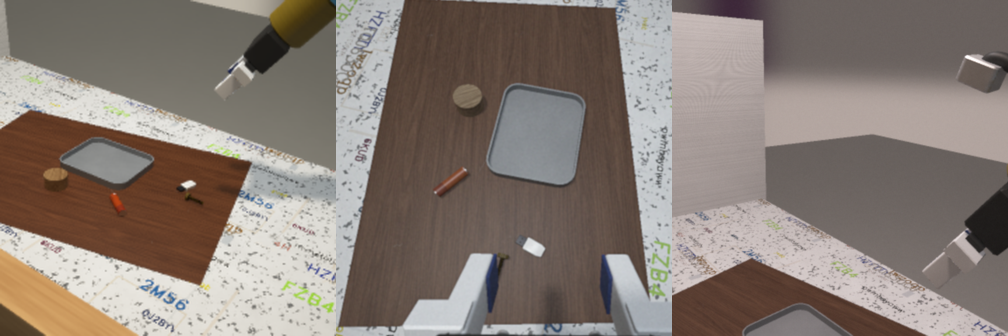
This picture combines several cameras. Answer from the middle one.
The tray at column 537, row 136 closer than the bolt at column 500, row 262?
No.

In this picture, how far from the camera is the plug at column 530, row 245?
37.4 centimetres.

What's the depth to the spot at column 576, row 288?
35.5 centimetres.

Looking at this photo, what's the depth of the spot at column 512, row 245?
38.3 centimetres.

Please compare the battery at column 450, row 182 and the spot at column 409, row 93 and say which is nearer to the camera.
The battery at column 450, row 182.

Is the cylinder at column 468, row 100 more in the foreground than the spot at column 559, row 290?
No.

